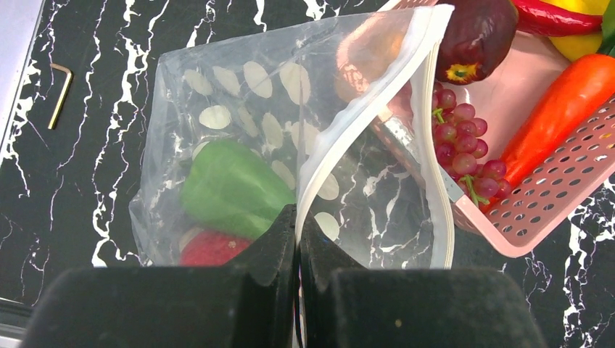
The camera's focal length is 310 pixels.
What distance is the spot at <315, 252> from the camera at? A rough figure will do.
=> 9 cm
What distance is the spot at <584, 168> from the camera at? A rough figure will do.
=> 25 cm
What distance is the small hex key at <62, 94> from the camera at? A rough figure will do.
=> 30 cm
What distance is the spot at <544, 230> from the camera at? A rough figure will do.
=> 23 cm
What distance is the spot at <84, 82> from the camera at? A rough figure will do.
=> 30 cm
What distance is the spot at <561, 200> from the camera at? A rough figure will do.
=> 24 cm
